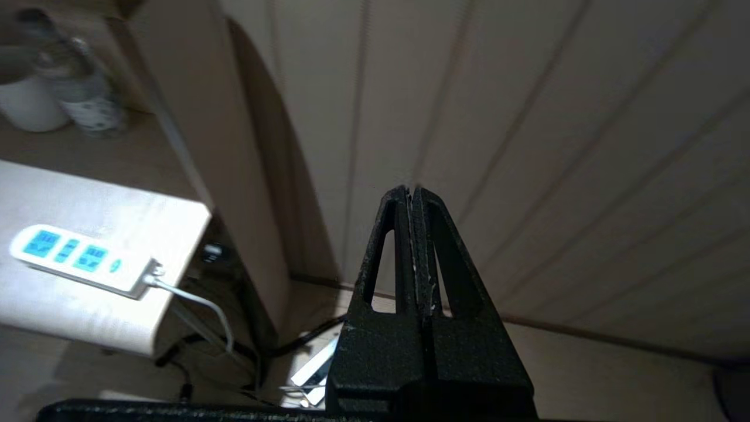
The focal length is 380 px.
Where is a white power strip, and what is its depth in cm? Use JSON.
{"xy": [58, 251], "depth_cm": 47.6}
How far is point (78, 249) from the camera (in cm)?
47.9
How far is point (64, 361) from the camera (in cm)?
111.2
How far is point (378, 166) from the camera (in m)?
0.691
